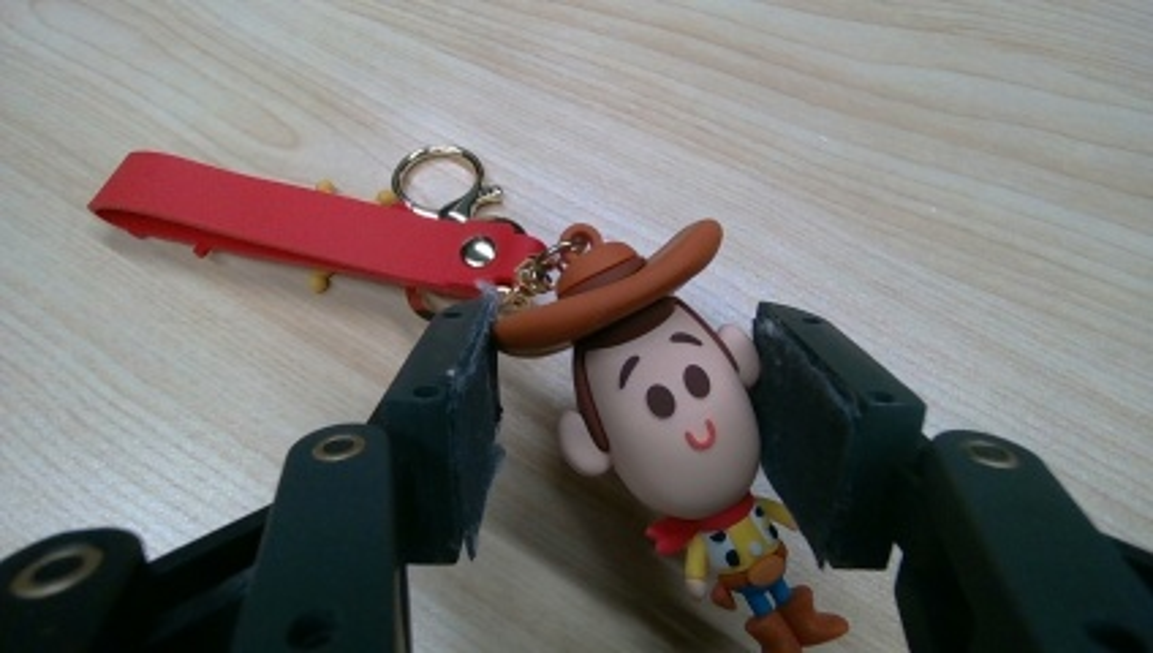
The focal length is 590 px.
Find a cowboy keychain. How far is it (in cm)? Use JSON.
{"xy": [659, 425], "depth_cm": 8.6}
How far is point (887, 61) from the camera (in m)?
0.17
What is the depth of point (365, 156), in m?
0.15
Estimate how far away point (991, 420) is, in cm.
13.0
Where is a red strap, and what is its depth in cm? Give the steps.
Position in the image: (169, 197)
Opposite edges: (308, 265), (322, 195)
Size in the image = sqrt((322 - 308)^2 + (265 - 195)^2) = 71 px
Actual size: about 1.7 cm
Distance from the camera = focal length * actual size / size in the image = 590 * 1.7 / 71 = 14.1 cm
